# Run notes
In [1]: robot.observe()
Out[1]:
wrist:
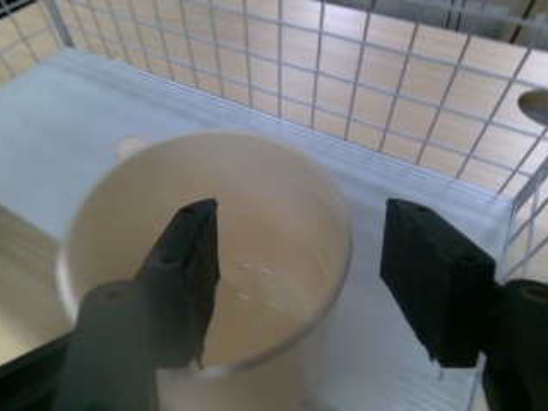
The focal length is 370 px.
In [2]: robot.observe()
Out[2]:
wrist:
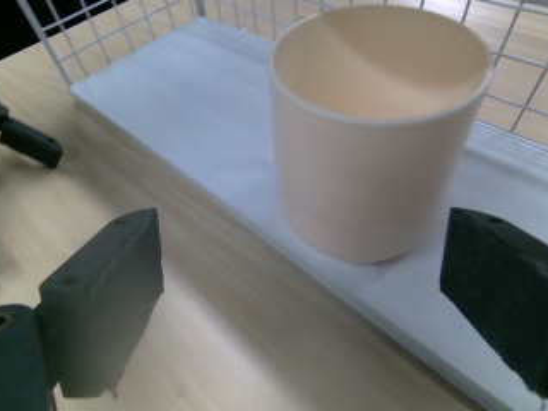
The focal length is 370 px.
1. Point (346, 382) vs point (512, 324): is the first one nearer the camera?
nope
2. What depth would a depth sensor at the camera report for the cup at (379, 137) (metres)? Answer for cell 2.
0.122 meters
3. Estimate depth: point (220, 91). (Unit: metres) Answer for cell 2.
0.296 meters
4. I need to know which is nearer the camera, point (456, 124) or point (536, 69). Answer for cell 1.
point (456, 124)
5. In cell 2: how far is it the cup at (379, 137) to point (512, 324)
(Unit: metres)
0.067 meters
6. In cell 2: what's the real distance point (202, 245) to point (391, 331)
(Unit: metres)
0.113 meters
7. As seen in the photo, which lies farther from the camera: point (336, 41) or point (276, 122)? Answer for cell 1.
point (336, 41)
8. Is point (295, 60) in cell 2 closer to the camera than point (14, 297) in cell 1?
yep
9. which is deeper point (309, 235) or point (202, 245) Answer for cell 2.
point (202, 245)
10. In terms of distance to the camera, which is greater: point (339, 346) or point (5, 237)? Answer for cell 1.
point (5, 237)
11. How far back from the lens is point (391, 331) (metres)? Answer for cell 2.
0.174 meters
